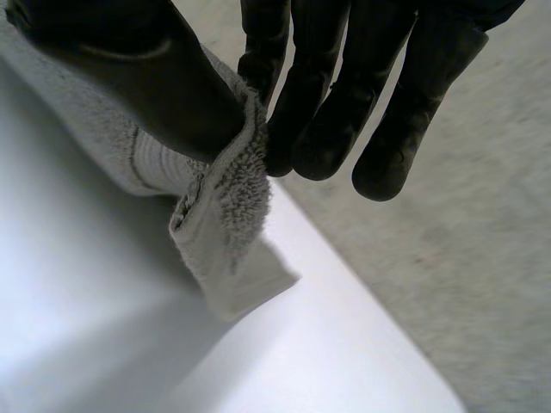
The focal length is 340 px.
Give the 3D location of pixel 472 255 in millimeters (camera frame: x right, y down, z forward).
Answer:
(327, 86, 551)

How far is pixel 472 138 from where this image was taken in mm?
539

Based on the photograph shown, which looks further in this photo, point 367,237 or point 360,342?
point 367,237

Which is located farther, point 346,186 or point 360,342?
point 346,186

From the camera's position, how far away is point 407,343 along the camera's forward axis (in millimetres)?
588

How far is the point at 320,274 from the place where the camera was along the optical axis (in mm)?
555

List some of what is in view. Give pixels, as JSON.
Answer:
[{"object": "towel", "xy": [228, 224]}, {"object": "table", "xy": [326, 361]}]

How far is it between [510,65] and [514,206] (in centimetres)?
21.4

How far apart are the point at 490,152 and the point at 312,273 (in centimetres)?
33.8

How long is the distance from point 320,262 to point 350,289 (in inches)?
2.86

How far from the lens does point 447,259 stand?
568 millimetres

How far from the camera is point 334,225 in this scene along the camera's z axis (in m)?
0.654

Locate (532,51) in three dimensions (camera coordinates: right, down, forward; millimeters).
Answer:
(384, -226, 497)

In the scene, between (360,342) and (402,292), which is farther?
(402,292)

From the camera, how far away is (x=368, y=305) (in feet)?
1.940

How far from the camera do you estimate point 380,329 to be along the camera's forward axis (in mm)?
560

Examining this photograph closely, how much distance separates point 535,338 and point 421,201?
26.8cm

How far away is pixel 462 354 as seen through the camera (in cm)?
56.8
